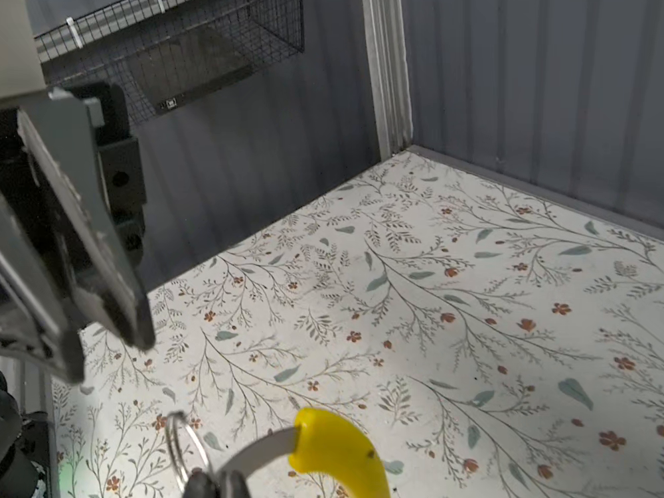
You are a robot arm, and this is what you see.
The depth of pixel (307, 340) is 56cm.
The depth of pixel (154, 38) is 59cm.
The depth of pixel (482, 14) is 70cm.
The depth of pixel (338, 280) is 64cm.
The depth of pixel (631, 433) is 44cm.
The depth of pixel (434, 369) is 51cm.
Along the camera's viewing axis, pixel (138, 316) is 9cm out.
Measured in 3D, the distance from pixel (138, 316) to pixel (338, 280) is 55cm.
